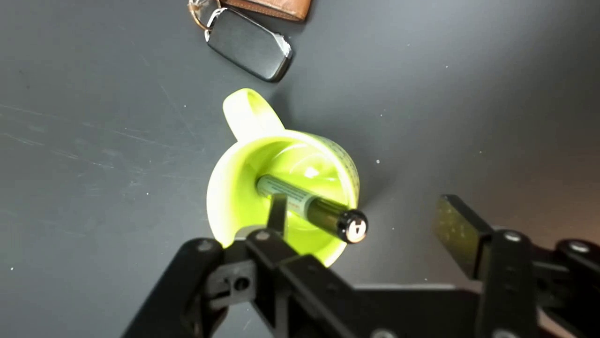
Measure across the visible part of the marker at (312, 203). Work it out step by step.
Actual size: about 1.7 cm
Endpoints: (305, 220), (317, 195)
Size in pixels = sqrt((317 - 305)^2 + (220 - 195)^2) = 28 px
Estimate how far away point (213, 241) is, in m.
0.114
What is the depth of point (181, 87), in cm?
30.2
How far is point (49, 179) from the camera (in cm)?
34.1
